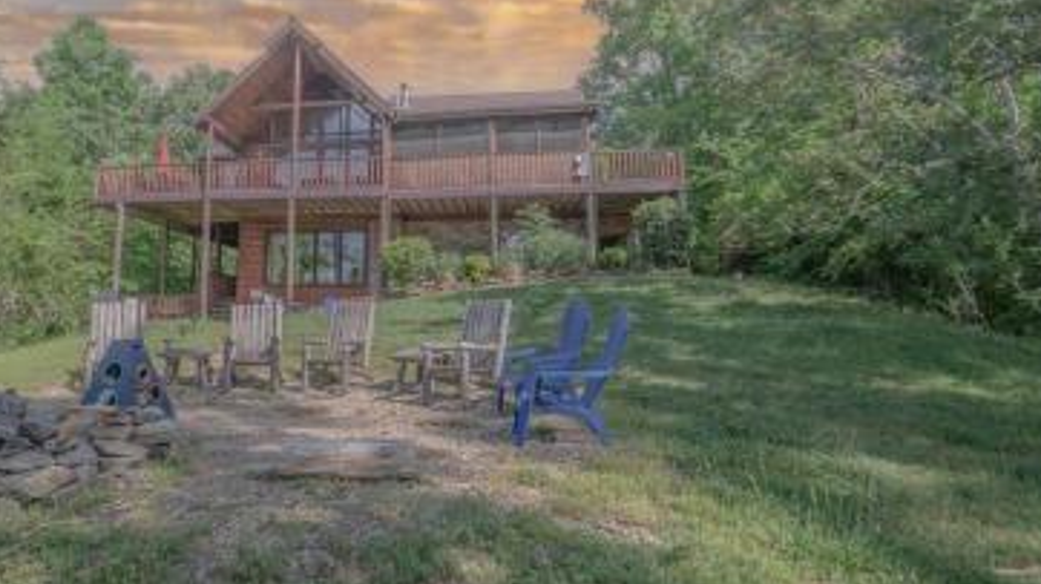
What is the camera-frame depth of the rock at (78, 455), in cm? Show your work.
Opposite edges: (58, 455), (98, 455)
Physical size across the line of sight ≈ 26.7 cm
Size in the image = 98 − 58 = 40 px
Focal length ≈ 660 px
Depth = focal length × physical size ÷ size in the image = 660 × 26.7 ÷ 40 = 440.6 cm
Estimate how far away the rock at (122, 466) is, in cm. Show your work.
Opposite edges: (98, 465), (146, 461)
Physical size across the line of sight ≈ 32.9 cm
Size in the image = √((146 − 98)² + (465 − 461)²) = 48 px
Depth = focal length × physical size ÷ size in the image = 660 × 32.9 ÷ 48 = 452.4 cm
